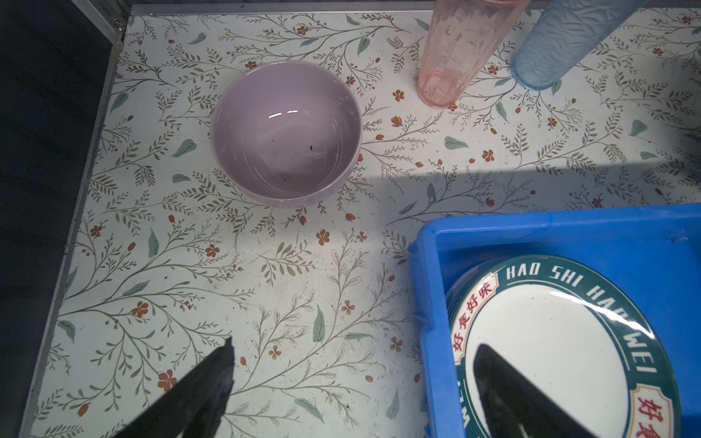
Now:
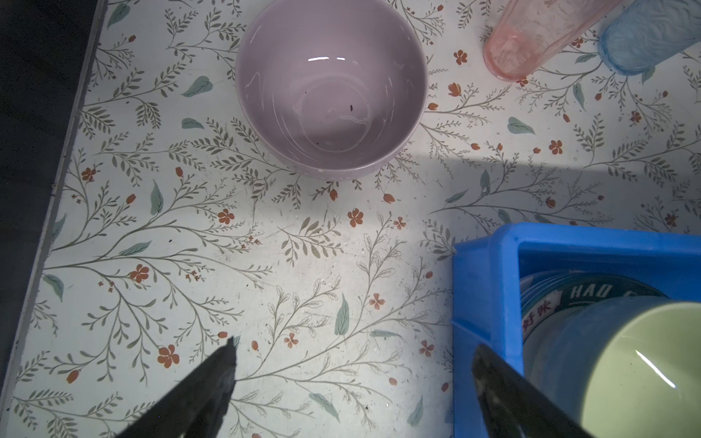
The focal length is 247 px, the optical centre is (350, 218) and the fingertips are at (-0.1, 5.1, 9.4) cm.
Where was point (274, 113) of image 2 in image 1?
[245, 160]
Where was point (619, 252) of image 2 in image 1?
[523, 232]
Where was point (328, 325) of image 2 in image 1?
[307, 334]
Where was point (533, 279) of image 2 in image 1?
[478, 268]
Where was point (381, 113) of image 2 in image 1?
[334, 147]
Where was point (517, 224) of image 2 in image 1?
[433, 220]
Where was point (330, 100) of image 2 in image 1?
[293, 144]
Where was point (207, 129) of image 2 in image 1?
[193, 180]
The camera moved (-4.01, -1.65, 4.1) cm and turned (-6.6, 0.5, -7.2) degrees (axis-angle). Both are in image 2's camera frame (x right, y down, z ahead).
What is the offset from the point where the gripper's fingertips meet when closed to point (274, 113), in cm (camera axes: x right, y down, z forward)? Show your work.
Match in image 1: (245, 160)
Lens distortion: small
With the camera's turn undone = (245, 160) rotated by (6.6, -0.5, 7.2) degrees = (249, 115)
Disparity in x = 249 − 274 = -25 px
Pixels from centre = 249 − 350 = -101 px
Depth = (focal length × move right − pixels from centre × move ahead) ÷ disparity = (247 × (-4.01) − (-101) × 4.1) ÷ (-25) = (-990.47 − (-414.1)) ÷ (-25) = -576.37 ÷ (-25) = 23.1 cm
Right of the camera ≈ -7.2 cm
Down from the camera ≈ -9.3 cm
From the fingertips = (right, down, depth) − fingertips = (-7.2, -9.3, 23.1) − (-0.1, 5.1, 9.4) = (-7.1, -14.4, 13.7) cm
Between the fingers? no
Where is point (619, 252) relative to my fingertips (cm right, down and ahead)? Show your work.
Match in image 1: (523, 232)
Lens distortion: small
With the camera's turn undone = (523, 232) rotated by (6.6, -0.5, 7.2) degrees = (518, 225)
Disparity in x = 518 − 619 = -101 px
Pixels from centre = 518 − 350 = 168 px
Depth = (focal length × move right − pixels from centre × move ahead) ÷ disparity = (247 × (-4.01) − 168 × 4.1) ÷ (-101) = (-990.47 − 688.8) ÷ (-101) = -1679.27 ÷ (-101) = 16.6 cm
Right of the camera ≈ 18.1 cm
Down from the camera ≈ 2.1 cm
From the fingertips = (right, down, depth) − fingertips = (18.1, 2.1, 16.6) − (-0.1, 5.1, 9.4) = (18.2, -3.0, 7.2) cm
Between the fingers? no
